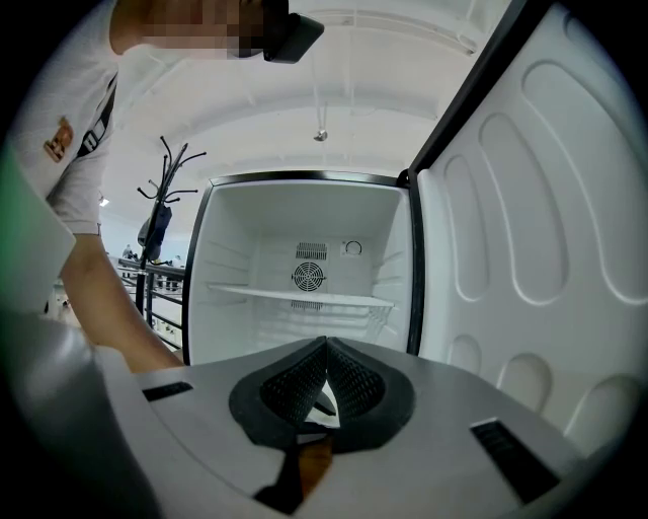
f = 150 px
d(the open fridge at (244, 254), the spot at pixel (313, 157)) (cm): 341.1
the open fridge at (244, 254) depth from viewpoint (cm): 41.0
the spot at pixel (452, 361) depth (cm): 9.9
